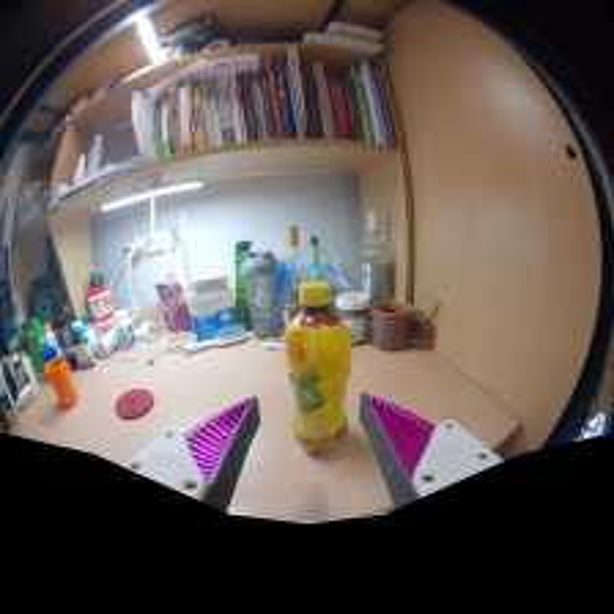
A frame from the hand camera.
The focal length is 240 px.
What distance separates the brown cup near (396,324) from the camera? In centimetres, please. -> 49.8 centimetres, roughly.
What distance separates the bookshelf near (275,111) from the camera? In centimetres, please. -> 40.2 centimetres, roughly.
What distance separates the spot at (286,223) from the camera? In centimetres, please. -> 81.0 centimetres, roughly.
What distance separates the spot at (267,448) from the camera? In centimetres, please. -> 27.1 centimetres, roughly.
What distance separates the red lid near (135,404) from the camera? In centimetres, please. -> 32.4 centimetres, roughly.
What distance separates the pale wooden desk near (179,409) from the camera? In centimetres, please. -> 33.6 centimetres, roughly.
